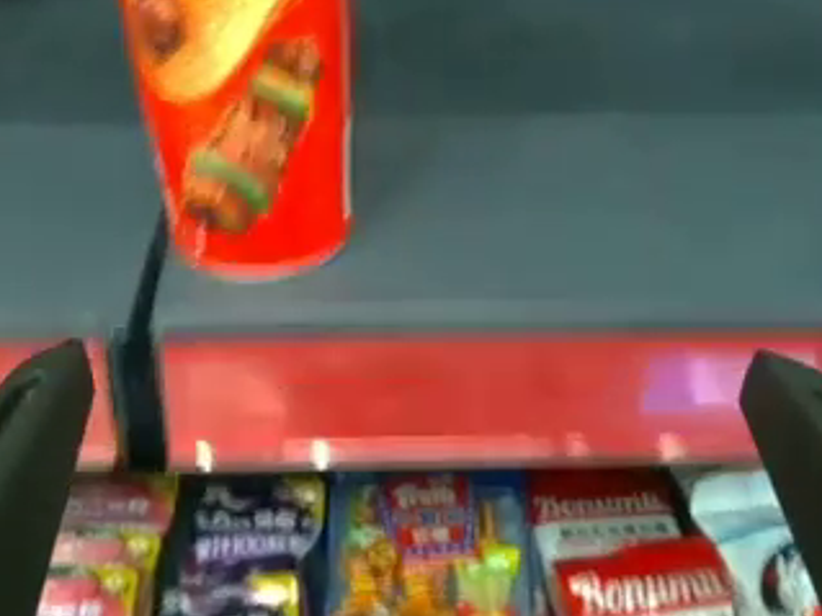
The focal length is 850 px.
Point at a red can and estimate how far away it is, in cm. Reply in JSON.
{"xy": [238, 104], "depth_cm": 24.2}
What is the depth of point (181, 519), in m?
0.70
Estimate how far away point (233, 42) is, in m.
0.23
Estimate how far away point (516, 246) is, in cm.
29.5
